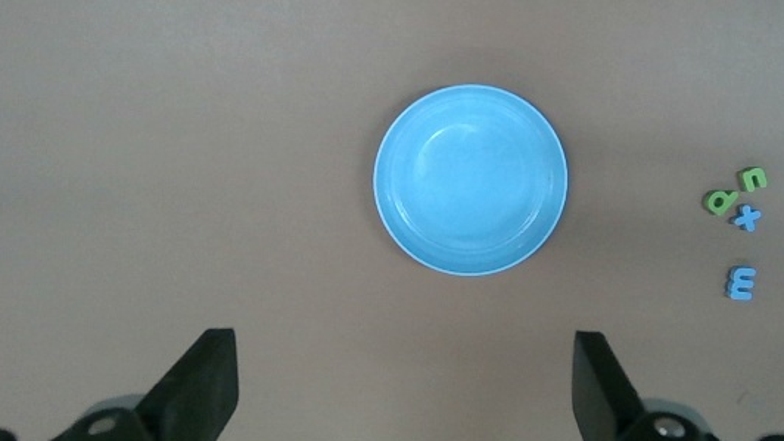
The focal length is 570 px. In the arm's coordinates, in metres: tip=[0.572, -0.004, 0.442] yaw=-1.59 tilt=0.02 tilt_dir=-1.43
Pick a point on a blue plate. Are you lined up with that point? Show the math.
Blue plate: at (470, 170)
Spot straight below the gripper: (421, 171)
Offset right in the image ≈ 0.052 m
Offset up in the image ≈ 0.001 m
Image right, in the arm's axes = (cos(yaw), sin(yaw)) = (cos(-1.59), sin(-1.59)) = (-0.019, -1.000)
Image up, in the arm's axes = (-sin(yaw), cos(yaw)) = (1.000, -0.019)
Move = offset right × image right + offset up × image up = 0.052 × (-0.019, -1.000) + 0.001 × (1.000, -0.019) = (0.000, -0.052) m
Goal = tip + move = (0.572, -0.004) + (0.000, -0.052) = (0.572, -0.056) m
Length of the move = √(0.000² + (-0.052)²) = 0.052 m
Lined up (within 0.02 m)? 0.052 ≥ 0.02, so no
